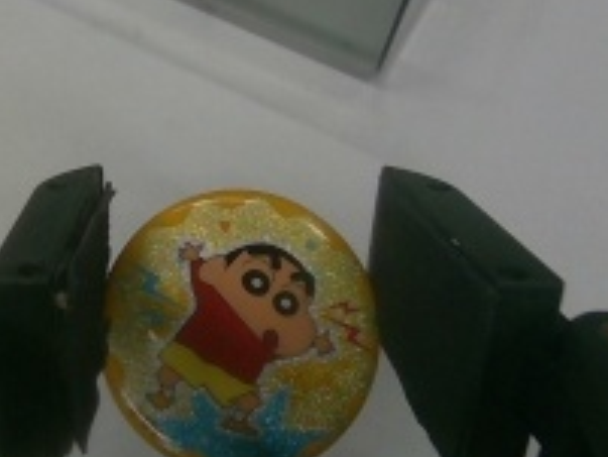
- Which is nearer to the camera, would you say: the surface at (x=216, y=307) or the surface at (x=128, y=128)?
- The surface at (x=216, y=307)
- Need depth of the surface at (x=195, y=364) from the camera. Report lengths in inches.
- Approx. 3.3 inches
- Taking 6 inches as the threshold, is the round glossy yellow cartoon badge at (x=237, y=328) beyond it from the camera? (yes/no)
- No
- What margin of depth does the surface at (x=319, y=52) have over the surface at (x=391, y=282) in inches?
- Approx. 4.4 inches
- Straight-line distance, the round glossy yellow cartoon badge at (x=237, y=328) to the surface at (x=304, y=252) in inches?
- Approx. 0.5 inches
